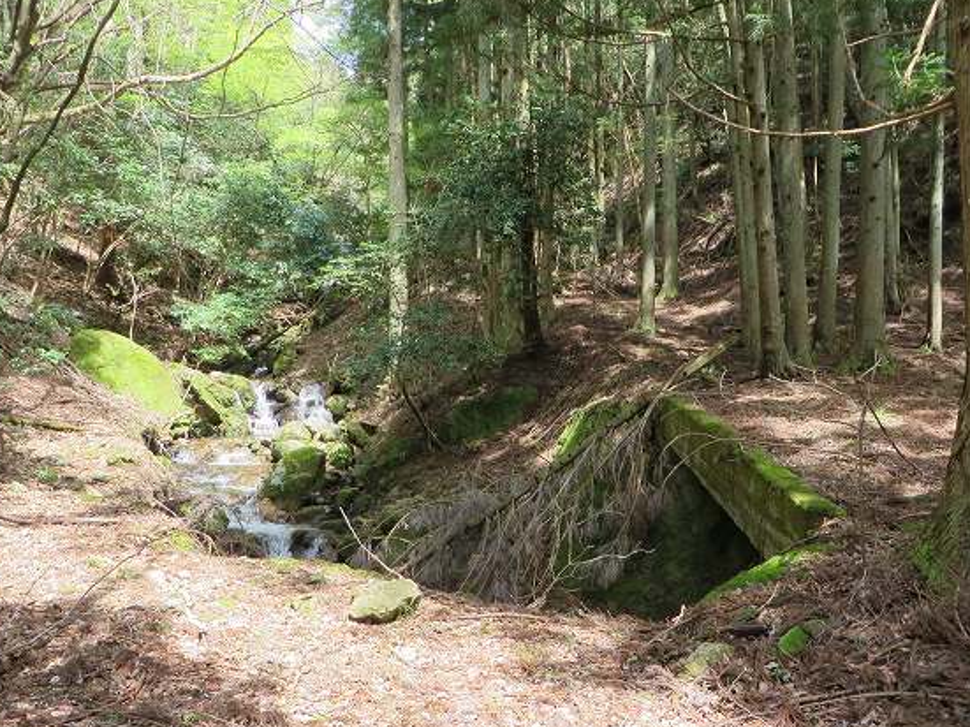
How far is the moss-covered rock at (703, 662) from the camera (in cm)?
327.0
